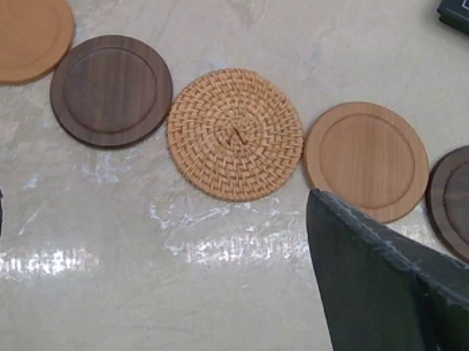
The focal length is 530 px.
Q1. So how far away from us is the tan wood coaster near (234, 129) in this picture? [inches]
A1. Approximately 14.9 in.

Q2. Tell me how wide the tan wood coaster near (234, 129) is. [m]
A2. Close to 0.098 m.

